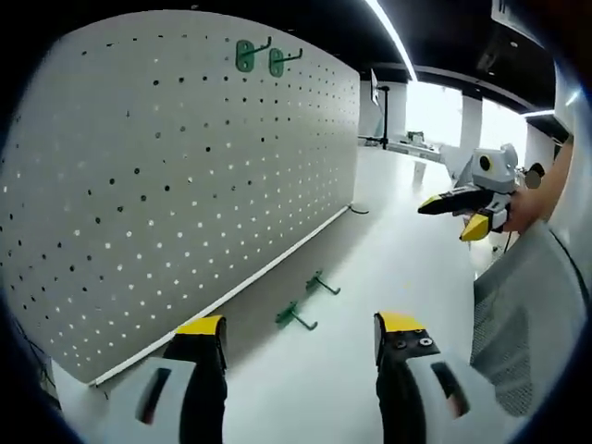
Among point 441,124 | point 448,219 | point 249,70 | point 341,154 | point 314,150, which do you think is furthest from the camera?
point 441,124

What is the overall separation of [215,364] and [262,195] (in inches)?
8.75

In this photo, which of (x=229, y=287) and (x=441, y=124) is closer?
(x=229, y=287)

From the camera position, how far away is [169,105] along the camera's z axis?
0.403ft

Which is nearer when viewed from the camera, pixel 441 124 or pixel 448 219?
pixel 448 219

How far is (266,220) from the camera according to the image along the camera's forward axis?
0.929ft

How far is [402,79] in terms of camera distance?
3.661 metres

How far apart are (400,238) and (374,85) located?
1888mm

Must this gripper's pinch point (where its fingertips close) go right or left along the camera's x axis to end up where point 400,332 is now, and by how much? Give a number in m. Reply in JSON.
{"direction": "right", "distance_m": 0.053}

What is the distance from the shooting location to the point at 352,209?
1.700 ft

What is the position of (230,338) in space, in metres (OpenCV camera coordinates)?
(-0.085, 0.141, 0.207)

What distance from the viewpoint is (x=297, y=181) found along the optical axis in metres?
0.311

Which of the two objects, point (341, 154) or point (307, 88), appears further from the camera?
point (341, 154)

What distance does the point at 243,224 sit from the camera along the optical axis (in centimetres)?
24.9

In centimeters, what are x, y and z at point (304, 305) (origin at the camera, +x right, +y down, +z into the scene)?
(0.9, 11.1, 25.7)

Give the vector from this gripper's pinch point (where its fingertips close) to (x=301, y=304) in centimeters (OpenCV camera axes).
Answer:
(0.6, 6.0, 13.5)

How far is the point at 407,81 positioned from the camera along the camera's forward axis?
370.1 cm

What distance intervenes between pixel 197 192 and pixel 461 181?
1342 mm

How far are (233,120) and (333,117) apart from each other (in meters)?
0.225

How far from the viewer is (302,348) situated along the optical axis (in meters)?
0.200

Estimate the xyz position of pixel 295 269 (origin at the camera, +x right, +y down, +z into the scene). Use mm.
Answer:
(-5, 73, 323)

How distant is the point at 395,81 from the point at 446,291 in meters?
6.059

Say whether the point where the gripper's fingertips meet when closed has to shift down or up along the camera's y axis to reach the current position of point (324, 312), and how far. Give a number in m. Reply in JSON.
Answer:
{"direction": "down", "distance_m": 0.066}

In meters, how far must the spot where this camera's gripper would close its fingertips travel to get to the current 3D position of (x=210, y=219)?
0.139

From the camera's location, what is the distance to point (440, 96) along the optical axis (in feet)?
10.821

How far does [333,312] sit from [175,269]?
0.207 meters

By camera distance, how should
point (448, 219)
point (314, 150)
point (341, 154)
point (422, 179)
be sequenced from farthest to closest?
point (422, 179), point (448, 219), point (341, 154), point (314, 150)
